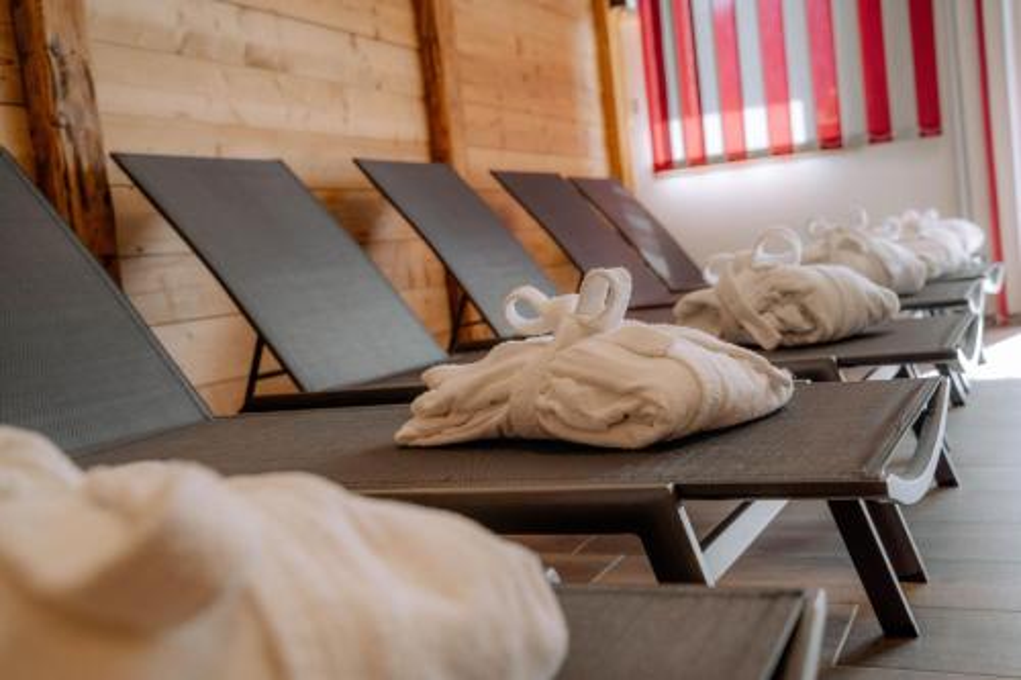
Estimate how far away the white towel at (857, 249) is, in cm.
319.3
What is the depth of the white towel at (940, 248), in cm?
379.5
